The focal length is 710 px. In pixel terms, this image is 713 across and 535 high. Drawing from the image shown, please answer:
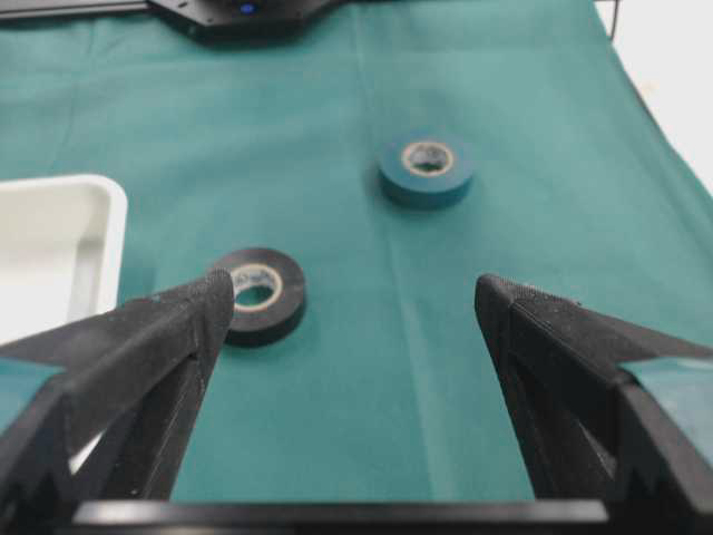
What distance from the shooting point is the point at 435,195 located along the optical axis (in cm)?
50.5

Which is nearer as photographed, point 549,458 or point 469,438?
point 549,458

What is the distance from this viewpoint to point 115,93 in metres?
0.61

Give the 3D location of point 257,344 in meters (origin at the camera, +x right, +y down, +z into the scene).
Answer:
(-0.053, 0.050, 0.434)

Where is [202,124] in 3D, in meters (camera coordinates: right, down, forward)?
(-0.117, -0.113, 0.580)

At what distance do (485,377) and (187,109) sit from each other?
13.33 inches

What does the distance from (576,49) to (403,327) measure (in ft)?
1.19

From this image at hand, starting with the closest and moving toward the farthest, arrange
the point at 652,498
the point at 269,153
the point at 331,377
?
the point at 652,498, the point at 331,377, the point at 269,153

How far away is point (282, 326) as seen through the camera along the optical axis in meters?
0.43

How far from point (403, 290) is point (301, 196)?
0.373ft

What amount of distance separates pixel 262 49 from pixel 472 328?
0.35 metres

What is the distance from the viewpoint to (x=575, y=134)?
22.45 inches

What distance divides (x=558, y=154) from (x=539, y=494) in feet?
1.52

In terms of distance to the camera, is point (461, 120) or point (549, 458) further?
point (461, 120)

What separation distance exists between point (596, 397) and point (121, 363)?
0.07 meters

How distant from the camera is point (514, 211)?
51.2 centimetres

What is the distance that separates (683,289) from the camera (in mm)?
463

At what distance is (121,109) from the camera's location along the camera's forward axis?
23.41 inches

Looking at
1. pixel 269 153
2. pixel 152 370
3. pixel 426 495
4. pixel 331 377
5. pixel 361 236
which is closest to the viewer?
pixel 152 370

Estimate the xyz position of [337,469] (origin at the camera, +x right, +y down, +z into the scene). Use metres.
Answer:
(-0.004, 0.112, 0.383)

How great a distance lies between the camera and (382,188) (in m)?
0.53

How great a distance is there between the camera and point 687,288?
0.46 metres

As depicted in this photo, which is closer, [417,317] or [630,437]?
[630,437]
